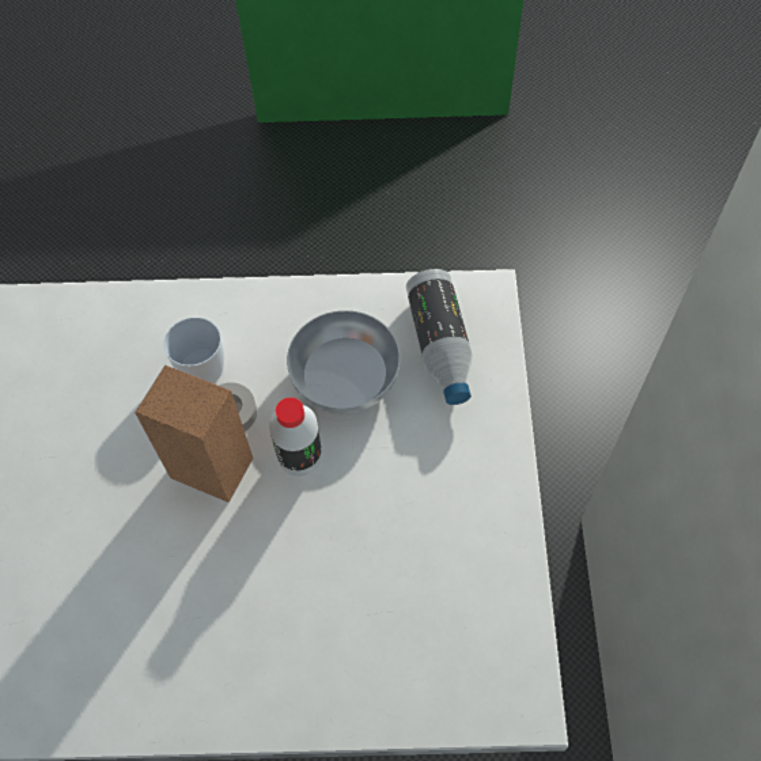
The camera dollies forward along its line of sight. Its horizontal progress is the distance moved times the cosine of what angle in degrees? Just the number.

61

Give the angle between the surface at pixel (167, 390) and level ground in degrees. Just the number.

0

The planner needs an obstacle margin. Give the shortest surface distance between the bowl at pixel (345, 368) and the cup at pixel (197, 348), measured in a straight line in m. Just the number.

0.075

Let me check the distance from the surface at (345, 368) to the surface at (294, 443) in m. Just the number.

0.159

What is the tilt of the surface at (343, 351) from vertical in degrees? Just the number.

90

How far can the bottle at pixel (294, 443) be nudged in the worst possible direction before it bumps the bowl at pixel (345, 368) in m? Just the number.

0.023

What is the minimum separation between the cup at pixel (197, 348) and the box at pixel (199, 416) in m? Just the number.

0.057

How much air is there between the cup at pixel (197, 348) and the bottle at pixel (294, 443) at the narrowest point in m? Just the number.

0.111

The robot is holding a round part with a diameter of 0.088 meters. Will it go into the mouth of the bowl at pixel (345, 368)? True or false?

true

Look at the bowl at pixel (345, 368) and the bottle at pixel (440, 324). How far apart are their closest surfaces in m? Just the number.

0.027

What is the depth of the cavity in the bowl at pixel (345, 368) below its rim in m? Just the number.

0.035

